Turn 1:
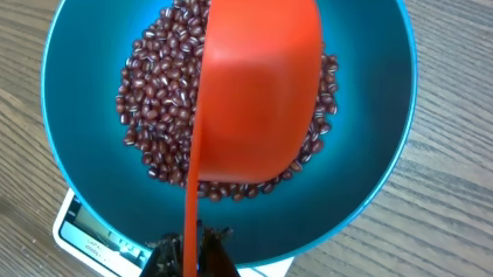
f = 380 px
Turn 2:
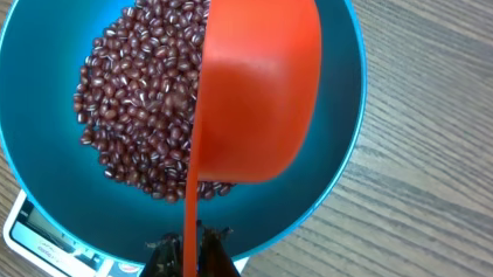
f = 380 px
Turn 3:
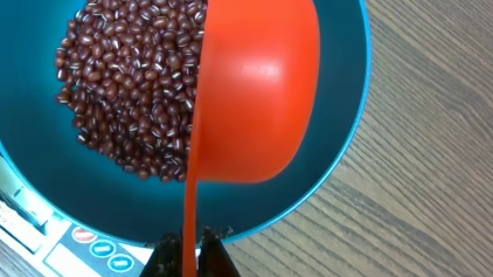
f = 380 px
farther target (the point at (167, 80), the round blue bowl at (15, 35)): point at (167, 80)
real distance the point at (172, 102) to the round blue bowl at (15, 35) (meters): 0.082
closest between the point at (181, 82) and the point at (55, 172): point at (55, 172)
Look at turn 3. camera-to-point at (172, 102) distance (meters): 0.199
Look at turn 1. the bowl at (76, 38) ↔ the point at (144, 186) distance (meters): 0.087
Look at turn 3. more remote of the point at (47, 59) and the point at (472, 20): point at (472, 20)
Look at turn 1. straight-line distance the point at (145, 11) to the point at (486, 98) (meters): 0.217
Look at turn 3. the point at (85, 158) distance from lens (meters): 0.190
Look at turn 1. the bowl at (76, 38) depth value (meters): 0.182
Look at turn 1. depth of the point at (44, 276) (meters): 0.273
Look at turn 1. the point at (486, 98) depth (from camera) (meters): 0.254
